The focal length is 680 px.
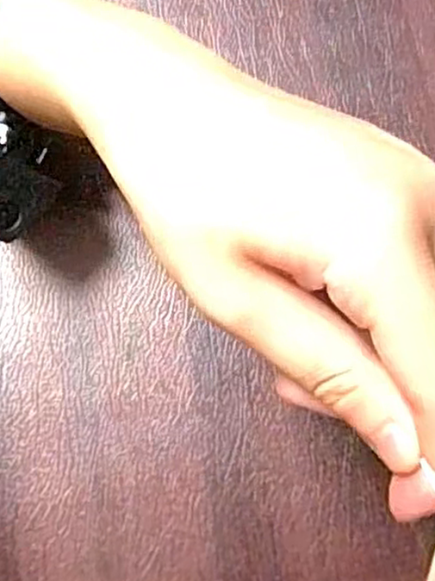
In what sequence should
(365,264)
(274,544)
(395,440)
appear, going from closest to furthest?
(365,264)
(395,440)
(274,544)

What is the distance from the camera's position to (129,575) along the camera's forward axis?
11.28 inches

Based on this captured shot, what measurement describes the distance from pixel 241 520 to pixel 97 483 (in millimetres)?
58

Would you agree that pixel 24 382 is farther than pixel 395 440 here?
Yes

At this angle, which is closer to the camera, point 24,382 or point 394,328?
point 394,328

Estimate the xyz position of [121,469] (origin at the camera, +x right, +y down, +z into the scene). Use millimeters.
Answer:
(-39, 68, 292)

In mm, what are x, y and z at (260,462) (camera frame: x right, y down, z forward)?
(17, 65, 294)

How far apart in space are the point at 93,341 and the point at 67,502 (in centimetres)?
6.2

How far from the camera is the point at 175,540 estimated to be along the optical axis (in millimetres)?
289

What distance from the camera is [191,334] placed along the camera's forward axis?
0.301 metres

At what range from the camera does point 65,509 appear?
289 millimetres

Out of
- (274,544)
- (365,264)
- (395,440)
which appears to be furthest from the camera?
(274,544)

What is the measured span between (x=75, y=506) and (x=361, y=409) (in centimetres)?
15.7

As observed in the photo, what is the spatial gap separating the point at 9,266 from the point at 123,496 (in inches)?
4.17

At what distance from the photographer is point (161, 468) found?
11.51 inches

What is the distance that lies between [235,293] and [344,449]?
5.77 inches

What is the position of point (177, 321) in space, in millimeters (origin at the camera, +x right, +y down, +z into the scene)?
(-18, 11, 301)

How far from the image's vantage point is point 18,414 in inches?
11.54

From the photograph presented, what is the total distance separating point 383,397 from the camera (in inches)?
6.72

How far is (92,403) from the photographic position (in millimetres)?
296

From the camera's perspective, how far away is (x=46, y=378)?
0.970 feet

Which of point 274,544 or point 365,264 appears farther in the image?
point 274,544

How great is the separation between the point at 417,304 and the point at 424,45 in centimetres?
22.1
